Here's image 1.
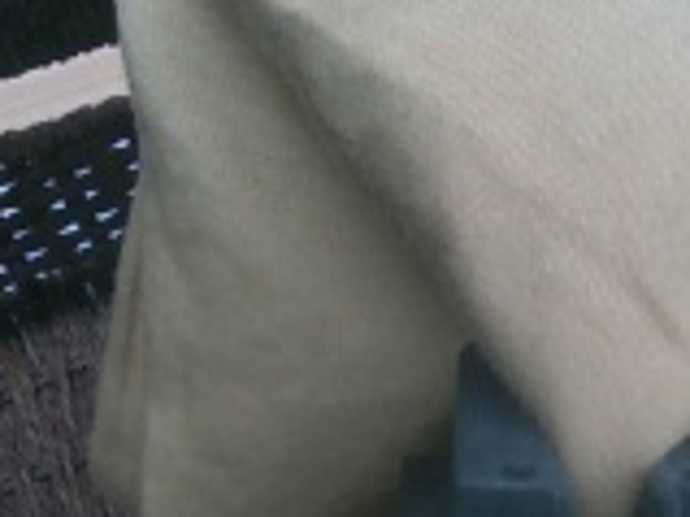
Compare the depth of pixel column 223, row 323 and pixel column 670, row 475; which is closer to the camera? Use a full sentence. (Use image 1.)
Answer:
Looking at pixel column 223, row 323 and pixel column 670, row 475, what sits nearer the lens is pixel column 670, row 475.
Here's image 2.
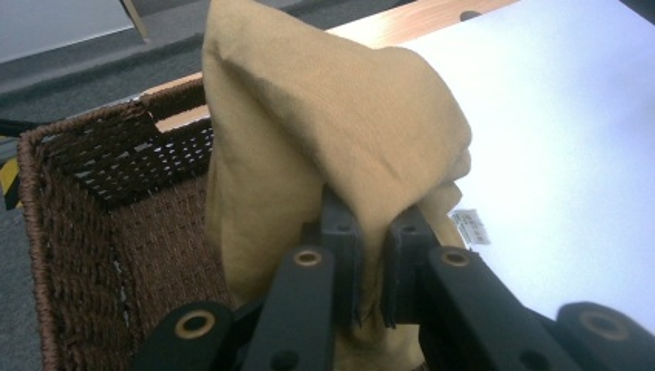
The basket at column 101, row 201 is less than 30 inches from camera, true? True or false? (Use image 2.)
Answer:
True.
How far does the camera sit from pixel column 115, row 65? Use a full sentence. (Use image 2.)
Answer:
Pixel column 115, row 65 lies at roughly 49.4 inches from the camera.
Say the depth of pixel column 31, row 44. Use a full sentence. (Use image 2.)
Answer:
Looking through the camera, pixel column 31, row 44 is about 45.0 inches away.
